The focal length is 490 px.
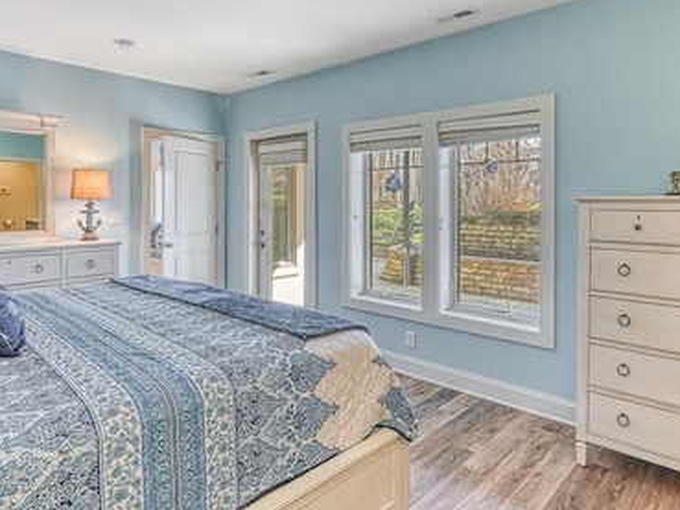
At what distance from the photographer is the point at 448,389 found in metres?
3.51

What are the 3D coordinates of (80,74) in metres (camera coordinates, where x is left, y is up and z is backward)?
(2.20, 1.53, -3.92)

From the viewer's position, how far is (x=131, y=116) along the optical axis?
4.29 m

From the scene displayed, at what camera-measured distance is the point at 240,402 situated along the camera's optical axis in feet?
4.80

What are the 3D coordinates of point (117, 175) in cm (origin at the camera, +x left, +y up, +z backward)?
(200, 72, -425)

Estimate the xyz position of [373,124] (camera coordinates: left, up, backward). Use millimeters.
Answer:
(-253, 1035, -3764)

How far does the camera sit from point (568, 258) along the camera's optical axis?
116 inches

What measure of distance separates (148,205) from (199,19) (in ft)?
6.71

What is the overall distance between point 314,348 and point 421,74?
2.48 meters

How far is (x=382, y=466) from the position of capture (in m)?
1.92

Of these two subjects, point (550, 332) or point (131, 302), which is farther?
point (550, 332)

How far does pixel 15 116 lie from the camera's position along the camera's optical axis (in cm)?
351

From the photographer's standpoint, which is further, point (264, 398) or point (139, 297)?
point (139, 297)

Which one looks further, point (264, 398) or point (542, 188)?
point (542, 188)

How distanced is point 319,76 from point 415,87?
3.40 feet

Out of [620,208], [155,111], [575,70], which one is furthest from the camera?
[155,111]

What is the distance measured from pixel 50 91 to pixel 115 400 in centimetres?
351

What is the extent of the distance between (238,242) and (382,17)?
278 cm

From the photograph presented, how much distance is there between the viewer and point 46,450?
1078 mm

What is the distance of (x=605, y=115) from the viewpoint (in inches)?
108

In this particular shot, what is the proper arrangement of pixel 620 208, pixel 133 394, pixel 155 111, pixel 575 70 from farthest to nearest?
pixel 155 111 > pixel 575 70 > pixel 620 208 > pixel 133 394

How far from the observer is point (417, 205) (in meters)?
3.76

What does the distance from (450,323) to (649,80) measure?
6.17 feet
